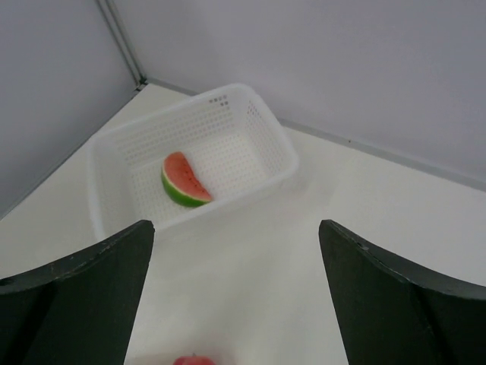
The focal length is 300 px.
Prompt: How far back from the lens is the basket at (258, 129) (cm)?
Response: 60.4 centimeters

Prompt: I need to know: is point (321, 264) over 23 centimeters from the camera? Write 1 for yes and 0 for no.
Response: 1

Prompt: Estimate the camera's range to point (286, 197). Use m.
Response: 0.572 meters

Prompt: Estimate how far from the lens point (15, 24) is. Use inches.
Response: 22.6 inches

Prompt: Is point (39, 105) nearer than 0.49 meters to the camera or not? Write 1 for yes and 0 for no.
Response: 0

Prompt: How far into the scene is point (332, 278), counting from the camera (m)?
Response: 0.130 meters

